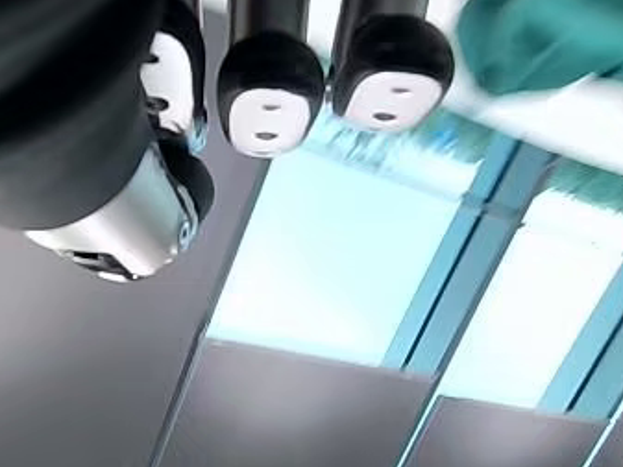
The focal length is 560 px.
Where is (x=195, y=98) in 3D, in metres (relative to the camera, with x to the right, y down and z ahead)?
(-0.029, -0.034, 0.138)

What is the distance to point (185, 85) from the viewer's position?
0.113 meters

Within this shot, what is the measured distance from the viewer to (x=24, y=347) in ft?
4.590

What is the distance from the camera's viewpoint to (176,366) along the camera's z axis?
1639 millimetres

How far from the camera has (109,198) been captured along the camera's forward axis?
0.086m

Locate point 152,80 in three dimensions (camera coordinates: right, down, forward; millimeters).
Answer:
(-32, -31, 107)

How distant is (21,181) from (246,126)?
0.062m

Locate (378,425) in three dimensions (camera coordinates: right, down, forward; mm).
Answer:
(220, 662, 2020)

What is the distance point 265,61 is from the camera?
0.389 feet

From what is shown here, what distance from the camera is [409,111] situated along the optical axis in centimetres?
12.5

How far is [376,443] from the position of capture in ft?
6.721

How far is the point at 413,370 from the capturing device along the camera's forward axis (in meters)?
1.993

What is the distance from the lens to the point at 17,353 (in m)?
1.394
